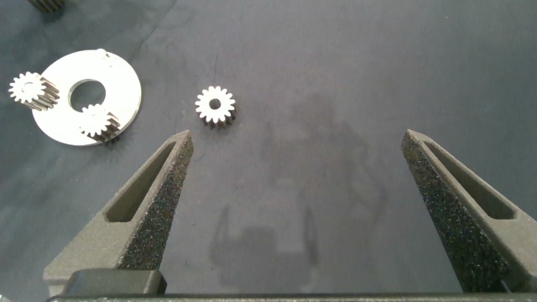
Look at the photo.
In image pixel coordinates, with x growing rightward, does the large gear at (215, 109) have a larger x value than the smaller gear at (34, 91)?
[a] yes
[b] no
[a] yes

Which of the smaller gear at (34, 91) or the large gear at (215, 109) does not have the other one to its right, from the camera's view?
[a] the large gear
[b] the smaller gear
[a] the large gear

